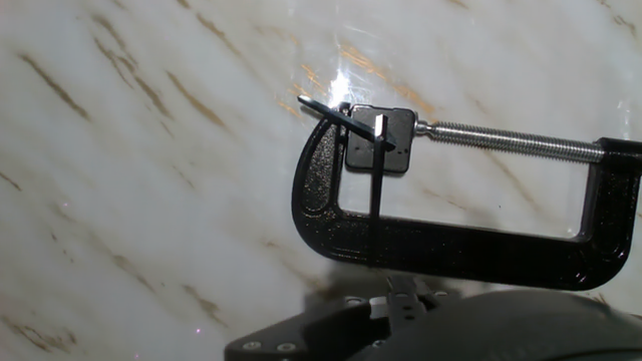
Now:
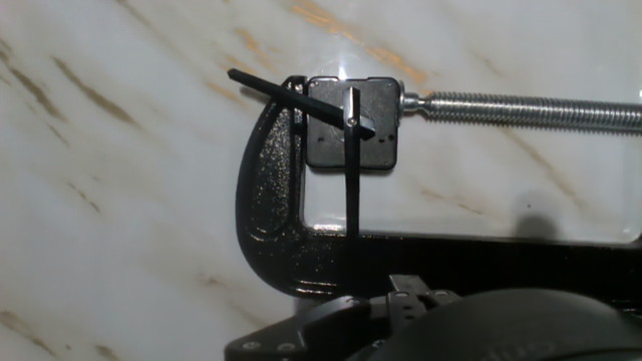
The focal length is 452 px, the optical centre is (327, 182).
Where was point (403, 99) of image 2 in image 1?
[416, 125]
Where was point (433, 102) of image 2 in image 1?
[437, 128]
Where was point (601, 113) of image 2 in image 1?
[553, 146]
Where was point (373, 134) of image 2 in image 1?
[394, 148]
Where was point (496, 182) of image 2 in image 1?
[477, 187]
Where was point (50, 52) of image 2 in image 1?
[165, 69]
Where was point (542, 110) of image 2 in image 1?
[512, 140]
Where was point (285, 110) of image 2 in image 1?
[333, 125]
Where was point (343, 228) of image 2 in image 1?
[367, 212]
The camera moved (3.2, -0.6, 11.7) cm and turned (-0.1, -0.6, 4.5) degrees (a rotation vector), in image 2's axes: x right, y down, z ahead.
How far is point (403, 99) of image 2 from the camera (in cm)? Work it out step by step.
In image 1: (416, 125)
Lens distortion: small
Corrected for the turn = (416, 125) rotated by (0.1, 0.6, -4.5) degrees = (416, 117)
Disparity in y = 117 - 99 = 18 px
Pixels from centre = 117 - 182 = -65 px
Depth = (focal length * move down - pixels from centre * move ahead) / disparity = (452 * (-0.6) - (-65) * 11.7) / 18 = (-271.2 - (-760.5)) / 18 = 489.3 / 18 = 27.2 cm
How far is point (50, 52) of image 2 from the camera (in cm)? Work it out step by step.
In image 1: (165, 69)
Lens distortion: small
Corrected for the turn = (165, 69) rotated by (0.1, 0.6, -4.5) degrees = (162, 81)
Disparity in x = 162 - 50 = 112 px
Pixels from centre = 162 - 327 = -165 px
Depth = (focal length * move right - pixels from centre * move ahead) / disparity = (452 * 3.2 - (-165) * 11.7) / 112 = (1446.4 - (-1930.5)) / 112 = 3376.9 / 112 = 30.2 cm
